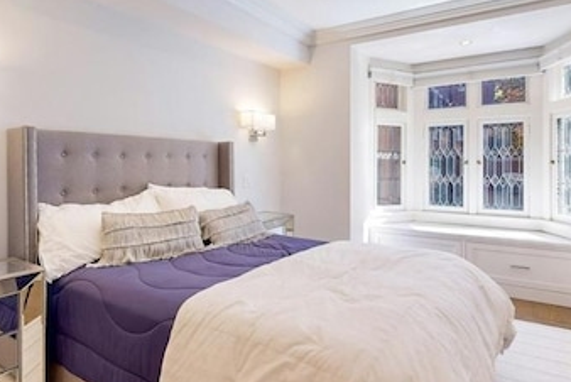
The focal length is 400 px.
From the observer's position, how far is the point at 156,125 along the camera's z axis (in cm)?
315

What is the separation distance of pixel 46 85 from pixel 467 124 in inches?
162

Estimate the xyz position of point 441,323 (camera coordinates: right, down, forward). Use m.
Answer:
(0.54, 0.45, 1.41)

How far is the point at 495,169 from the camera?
444 centimetres

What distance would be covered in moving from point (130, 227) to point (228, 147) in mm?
1441

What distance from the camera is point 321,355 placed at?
118cm

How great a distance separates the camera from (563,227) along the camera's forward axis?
12.6 feet

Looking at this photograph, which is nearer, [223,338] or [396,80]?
[223,338]

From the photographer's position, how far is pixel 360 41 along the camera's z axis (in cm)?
387

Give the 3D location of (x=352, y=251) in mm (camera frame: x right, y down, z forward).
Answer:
(380, 325, 2267)

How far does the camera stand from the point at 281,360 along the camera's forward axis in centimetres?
122

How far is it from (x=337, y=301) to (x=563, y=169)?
362 centimetres

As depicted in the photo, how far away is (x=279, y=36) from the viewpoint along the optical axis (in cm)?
374

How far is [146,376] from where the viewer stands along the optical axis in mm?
1607

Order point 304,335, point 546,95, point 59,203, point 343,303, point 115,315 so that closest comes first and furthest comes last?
point 304,335 < point 343,303 < point 115,315 < point 59,203 < point 546,95

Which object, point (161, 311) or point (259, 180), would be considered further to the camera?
point (259, 180)

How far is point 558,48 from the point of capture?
144 inches

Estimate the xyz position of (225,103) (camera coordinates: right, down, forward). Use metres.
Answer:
(-0.55, -0.82, 3.74)

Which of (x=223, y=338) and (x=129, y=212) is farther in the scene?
(x=129, y=212)

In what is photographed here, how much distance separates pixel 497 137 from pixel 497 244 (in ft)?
4.21

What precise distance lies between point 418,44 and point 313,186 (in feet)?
5.87

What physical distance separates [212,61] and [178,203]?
1447 millimetres

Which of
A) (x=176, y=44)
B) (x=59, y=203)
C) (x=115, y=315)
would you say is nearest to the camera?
(x=115, y=315)
